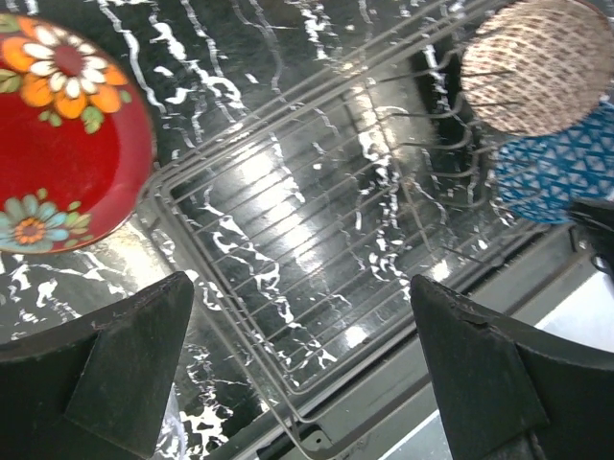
<question>What's the camera depth reading for point (111,341)?</question>
<answer>about 8.6 cm</answer>
<question>Depth reading at point (382,51)?</question>
<answer>about 34.8 cm</answer>
<question>Please give distance of point (93,110) from point (382,51).</question>
<answer>about 25.2 cm</answer>
<question>What distance separates point (132,150) from the camera?</question>
<answer>about 27.6 cm</answer>
<question>Using depth, how far is point (167,285) from point (66,154)?</question>
<answer>about 20.8 cm</answer>
